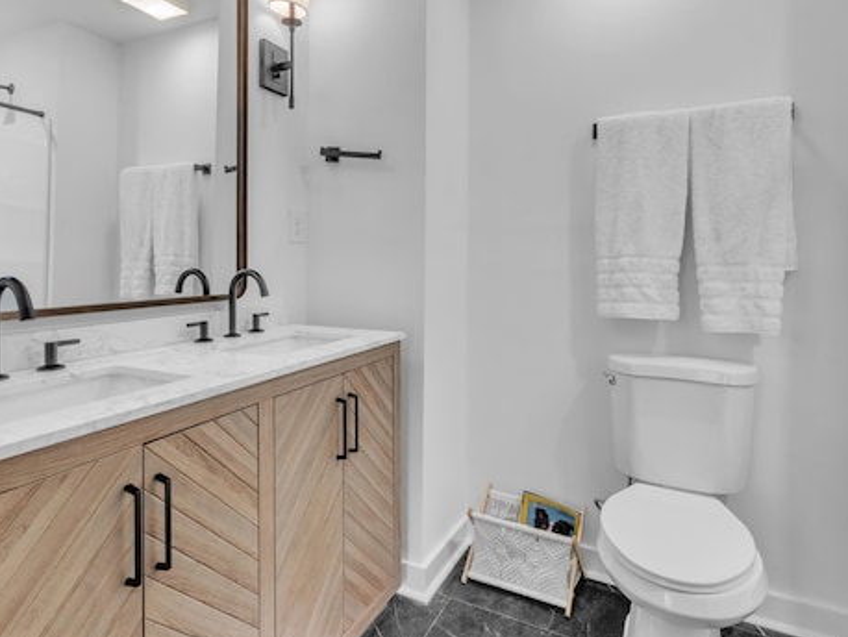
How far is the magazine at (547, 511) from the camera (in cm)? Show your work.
Opposite edges: (520, 505), (581, 527)
Actual size ≈ 24.6 cm
Size in pixels = sqrt((581 - 520)^2 + (527 - 505)^2) = 65 px
Focal length ≈ 540 px
Distance = focal length * actual size / size in pixels = 540 * 24.6 / 65 = 204.4 cm
